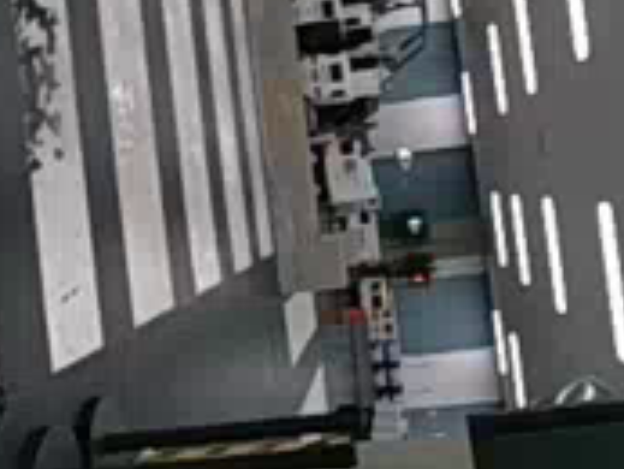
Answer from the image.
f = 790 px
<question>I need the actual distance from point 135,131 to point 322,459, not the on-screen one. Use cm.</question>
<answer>It's about 177.4cm.</answer>
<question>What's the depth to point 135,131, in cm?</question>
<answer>It's 334.5cm away.</answer>
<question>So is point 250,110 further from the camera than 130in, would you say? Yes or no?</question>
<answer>Yes.</answer>
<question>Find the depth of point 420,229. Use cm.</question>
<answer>Somewhere near 1423.4cm.</answer>
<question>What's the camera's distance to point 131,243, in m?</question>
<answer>About 3.182m from the camera.</answer>
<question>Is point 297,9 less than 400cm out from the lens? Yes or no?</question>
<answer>No.</answer>
